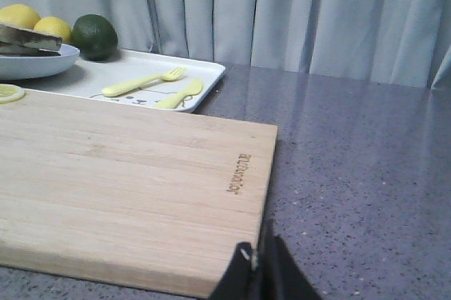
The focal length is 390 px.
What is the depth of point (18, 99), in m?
0.41
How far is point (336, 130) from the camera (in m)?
0.48
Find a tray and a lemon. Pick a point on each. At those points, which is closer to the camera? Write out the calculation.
Tray: at (84, 80), depth: about 53.6 cm
Lemon: at (49, 25), depth: about 62.0 cm
Depths: 53.6 < 62.0
Closer: tray
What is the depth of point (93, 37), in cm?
60.8
